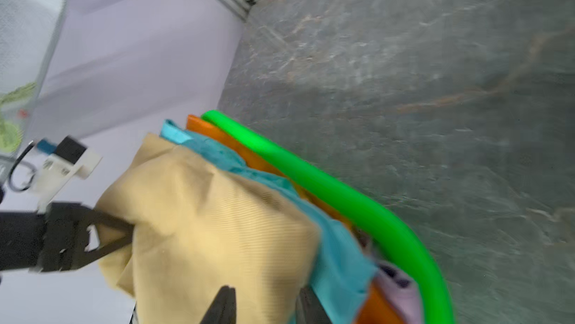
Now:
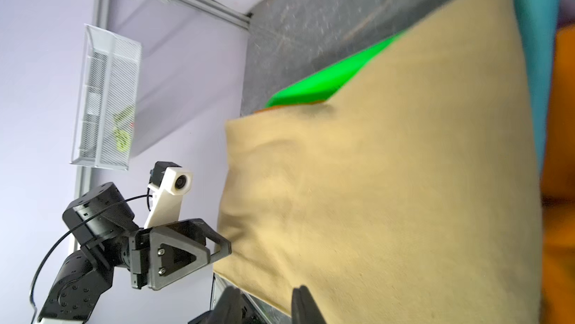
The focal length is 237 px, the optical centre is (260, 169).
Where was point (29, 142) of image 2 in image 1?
out of view
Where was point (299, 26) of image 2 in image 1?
[321, 52]
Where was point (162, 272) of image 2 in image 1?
moved
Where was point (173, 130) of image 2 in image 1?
[110, 126]
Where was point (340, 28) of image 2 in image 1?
[392, 88]
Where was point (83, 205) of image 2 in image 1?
moved
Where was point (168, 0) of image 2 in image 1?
out of view
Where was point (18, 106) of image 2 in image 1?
out of view
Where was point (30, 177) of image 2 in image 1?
out of view
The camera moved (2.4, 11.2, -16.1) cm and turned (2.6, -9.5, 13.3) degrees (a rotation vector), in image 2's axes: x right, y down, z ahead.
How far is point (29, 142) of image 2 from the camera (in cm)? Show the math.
Same point in image 1: out of view, so can't triangulate
Depth by eye ≈ 54.9 cm
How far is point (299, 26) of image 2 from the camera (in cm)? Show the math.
Same point in image 1: (321, 52)
Lens distortion: small, but non-square pixels can throw off triangulation
Depth by eye ≈ 48.0 cm
